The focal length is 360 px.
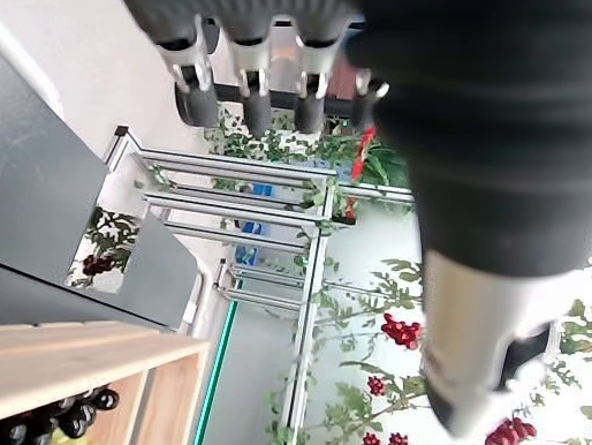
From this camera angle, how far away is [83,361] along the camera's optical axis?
0.743 ft

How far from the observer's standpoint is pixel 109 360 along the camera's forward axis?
24.1 centimetres

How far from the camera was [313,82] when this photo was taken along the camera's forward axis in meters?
0.156

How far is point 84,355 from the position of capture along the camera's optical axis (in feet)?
0.801

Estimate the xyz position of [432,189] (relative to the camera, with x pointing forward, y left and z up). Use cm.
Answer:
(6.5, -2.5, 0.6)

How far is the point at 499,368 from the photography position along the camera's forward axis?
76 mm

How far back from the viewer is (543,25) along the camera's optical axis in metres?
0.046

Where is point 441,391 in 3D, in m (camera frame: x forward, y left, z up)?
(0.090, -0.037, -0.043)

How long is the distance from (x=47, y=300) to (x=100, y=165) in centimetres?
14.4

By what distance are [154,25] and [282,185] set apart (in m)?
0.909

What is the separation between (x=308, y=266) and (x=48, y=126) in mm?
633

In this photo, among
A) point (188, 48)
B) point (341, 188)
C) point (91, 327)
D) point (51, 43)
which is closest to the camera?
point (188, 48)

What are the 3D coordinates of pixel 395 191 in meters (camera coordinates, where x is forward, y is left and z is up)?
(0.995, -0.276, 0.084)

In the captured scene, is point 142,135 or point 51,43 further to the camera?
point 142,135

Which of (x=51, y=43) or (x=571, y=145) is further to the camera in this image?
(x=51, y=43)

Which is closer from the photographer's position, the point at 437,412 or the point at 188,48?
the point at 437,412

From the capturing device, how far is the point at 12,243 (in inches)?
11.40

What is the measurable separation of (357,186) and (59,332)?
81.4cm

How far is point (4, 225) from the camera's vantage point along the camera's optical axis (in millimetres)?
282

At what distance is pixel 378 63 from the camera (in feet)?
0.212

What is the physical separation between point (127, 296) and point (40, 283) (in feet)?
0.457

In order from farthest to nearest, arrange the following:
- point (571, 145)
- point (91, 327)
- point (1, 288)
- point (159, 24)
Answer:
point (91, 327)
point (1, 288)
point (159, 24)
point (571, 145)
